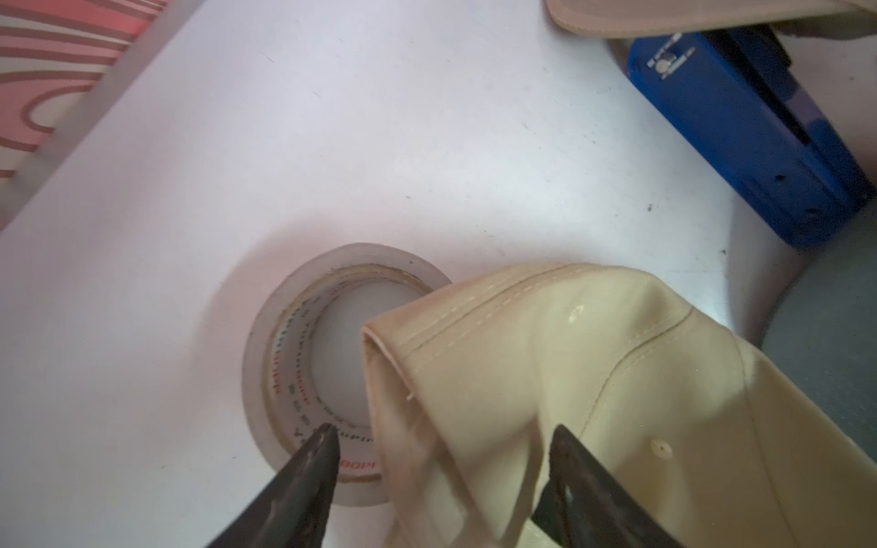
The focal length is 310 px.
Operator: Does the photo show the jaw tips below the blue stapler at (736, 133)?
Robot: Yes.
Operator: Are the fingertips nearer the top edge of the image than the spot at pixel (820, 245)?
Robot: No.
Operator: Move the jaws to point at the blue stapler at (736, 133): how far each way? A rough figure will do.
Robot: 175 mm to the right / 74 mm up.
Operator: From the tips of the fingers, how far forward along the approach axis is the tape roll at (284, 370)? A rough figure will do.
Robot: 43 mm.
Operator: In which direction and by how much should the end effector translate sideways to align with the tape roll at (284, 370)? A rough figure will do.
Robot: 71 mm to the left.
